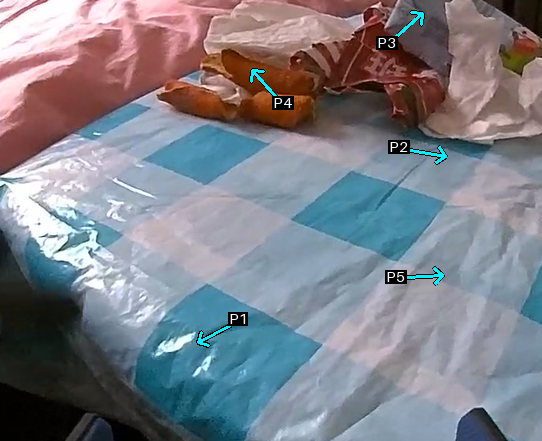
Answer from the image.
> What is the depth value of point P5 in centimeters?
It's roughly 19.2 centimeters from the lens.
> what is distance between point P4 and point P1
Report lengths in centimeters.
Just about 20.9 centimeters.
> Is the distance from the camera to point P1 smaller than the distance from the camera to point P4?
yes
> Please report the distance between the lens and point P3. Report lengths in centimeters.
Looks like 29.6 centimeters.
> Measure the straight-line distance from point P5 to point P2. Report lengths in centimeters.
Around 10.5 centimeters.
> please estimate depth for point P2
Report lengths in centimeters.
Roughly 27.2 centimeters from the viewpoint.
